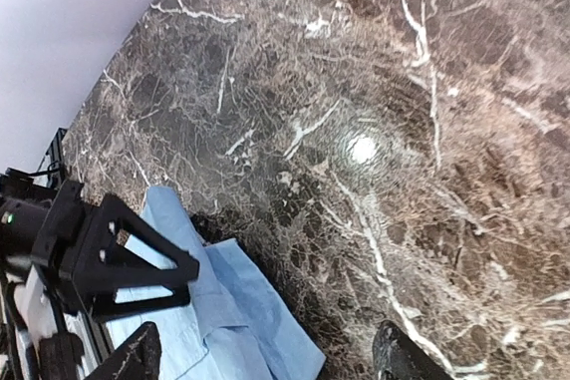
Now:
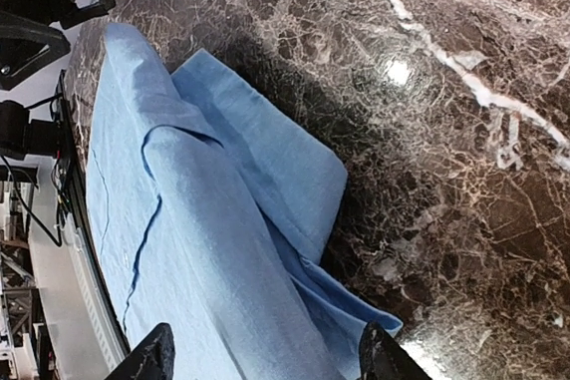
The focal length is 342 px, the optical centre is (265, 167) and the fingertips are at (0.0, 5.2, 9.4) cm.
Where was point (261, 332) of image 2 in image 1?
out of view
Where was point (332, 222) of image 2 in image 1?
out of view
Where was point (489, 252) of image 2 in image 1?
out of view
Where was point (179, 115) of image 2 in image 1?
[225, 311]
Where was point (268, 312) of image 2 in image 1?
out of view
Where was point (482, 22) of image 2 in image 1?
[426, 292]
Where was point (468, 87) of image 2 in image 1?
[406, 328]
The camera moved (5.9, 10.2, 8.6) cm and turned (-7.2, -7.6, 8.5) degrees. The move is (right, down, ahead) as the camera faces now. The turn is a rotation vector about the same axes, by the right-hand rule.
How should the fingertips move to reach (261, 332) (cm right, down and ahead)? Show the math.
Match in image 1: out of view, so can't triangulate
Depth by eye ≈ 9.3 cm
Right of the camera ≈ -0.1 cm
Down from the camera ≈ 4.9 cm
From the fingertips = (right, down, depth) - fingertips = (-0.1, 4.9, 9.3) - (0.0, 5.2, 9.4) = (-0.1, -0.3, -0.1) cm
Would the fingertips close on that exact spot? yes
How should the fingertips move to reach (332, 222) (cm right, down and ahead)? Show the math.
Match in image 1: out of view, so can't triangulate
Depth by eye ≈ 14.5 cm
Right of the camera = (x - centre x) × depth / focal length = (332 - 265) × 14.5 / 342 = 2.8 cm
Down from the camera = (y - centre y) × depth / focal length = (222 - 167) × 14.5 / 342 = 2.3 cm
From the fingertips = (right, down, depth) - fingertips = (2.8, 2.3, 14.5) - (0.0, 5.2, 9.4) = (2.8, -2.9, 5.1) cm
Would the fingertips close on that exact spot? no
